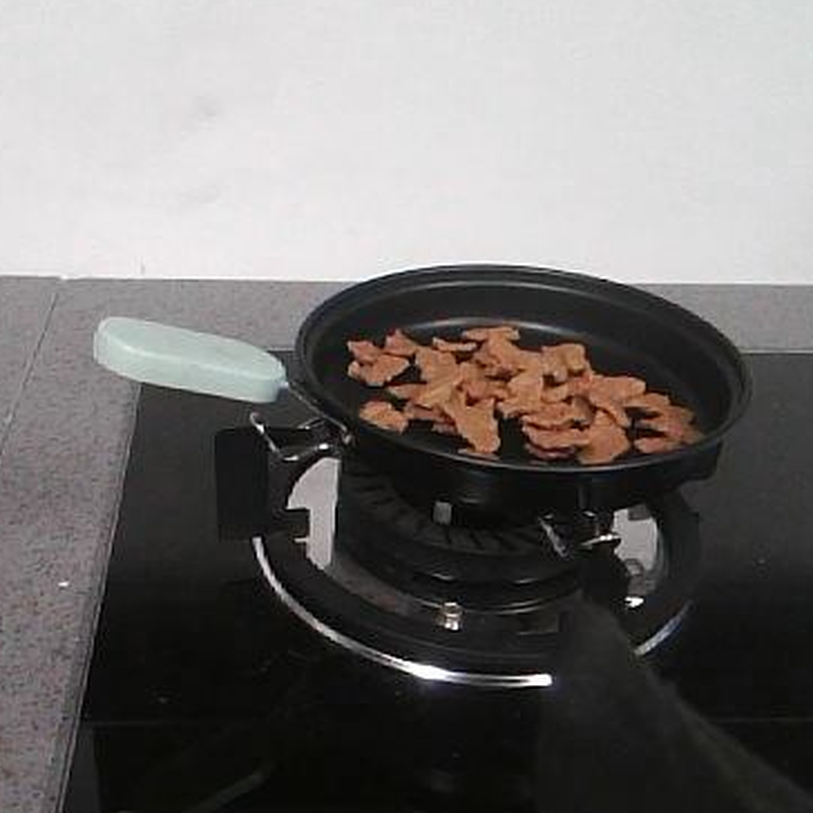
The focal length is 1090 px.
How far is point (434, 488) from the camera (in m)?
0.35
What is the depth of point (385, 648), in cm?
38.7
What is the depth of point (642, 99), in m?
0.62
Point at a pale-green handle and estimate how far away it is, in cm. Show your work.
Pixel: (146, 351)
Endpoints: (95, 343), (284, 377)
Apparent size = √((284 - 95)² + (377 - 343)²) = 192 px
Physical size ≈ 6.3 cm
Distance from the camera = focal length · physical size / apparent size = 1090 · 6.3 / 192 = 35.8 cm
